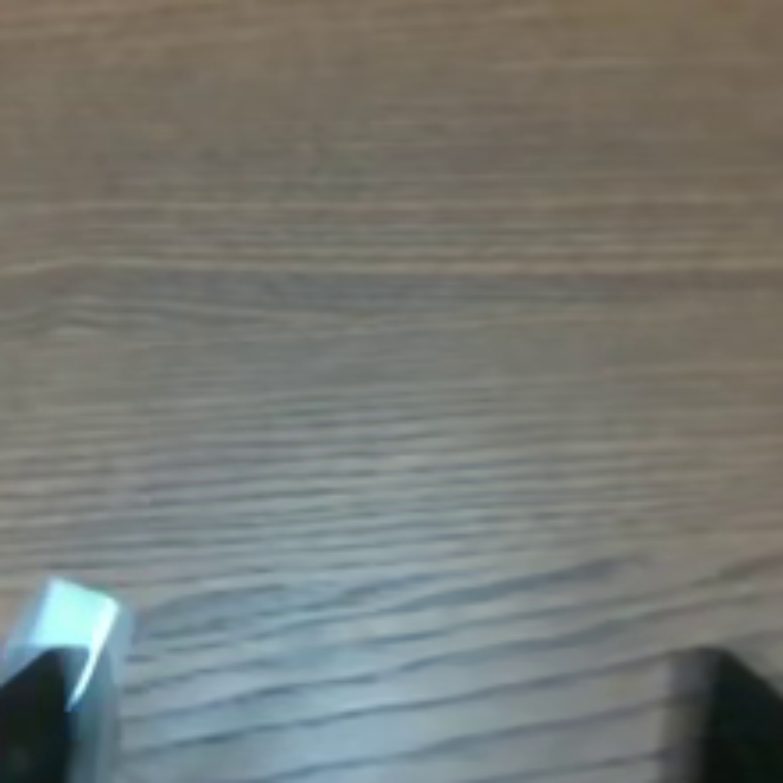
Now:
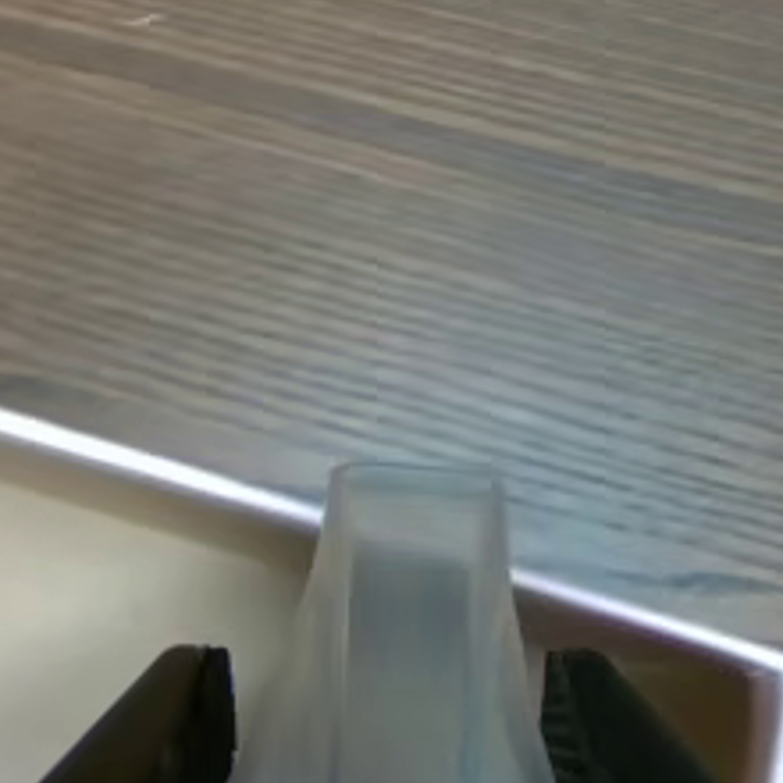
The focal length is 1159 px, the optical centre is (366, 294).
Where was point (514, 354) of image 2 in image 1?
out of view
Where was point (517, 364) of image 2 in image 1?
out of view
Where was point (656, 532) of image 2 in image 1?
out of view
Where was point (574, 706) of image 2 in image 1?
on the gripper
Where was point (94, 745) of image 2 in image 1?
on the gripper
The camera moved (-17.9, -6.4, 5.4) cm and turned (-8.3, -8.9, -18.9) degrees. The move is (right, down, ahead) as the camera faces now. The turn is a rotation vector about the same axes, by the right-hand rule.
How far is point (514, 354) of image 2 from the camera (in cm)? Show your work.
Same point in image 1: out of view, so can't triangulate
Depth ≈ 28.6 cm
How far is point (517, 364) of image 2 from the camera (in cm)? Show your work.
Same point in image 1: out of view, so can't triangulate
Depth ≈ 28.5 cm
